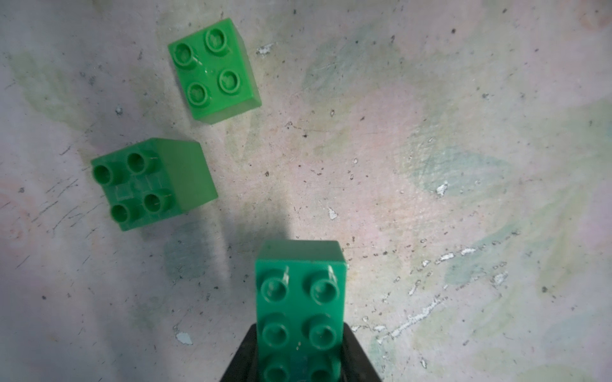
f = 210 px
[INFO] depth of the long brick @ <300, 307> (mm): 73
[INFO] distance the long brick @ <300, 307> to the surface at <508, 157> (mm): 130
[INFO] the surface at <454, 100> depth estimate (mm): 108
[INFO] sensor-to-surface at <270, 69> distance (mm): 110
[INFO] the surface at <455, 280> → the surface at <397, 208> length (mm): 57
[INFO] the surface at <372, 168> distance from viewpoint (mm): 118
[INFO] estimated 3D distance, the surface at <270, 69> to the surface at <454, 100> (mm): 94
